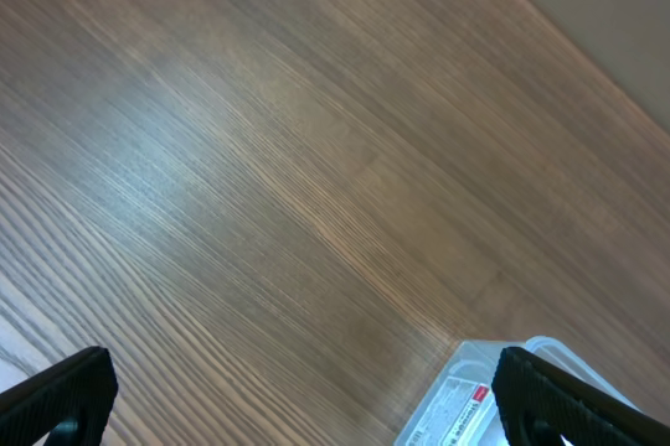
### Does the TCP fall short of the container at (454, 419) after 30 cm along its heading? Yes or no?
No.

### Which side of the fingers is the container on, and how far over? Round it.
Right 10 cm.

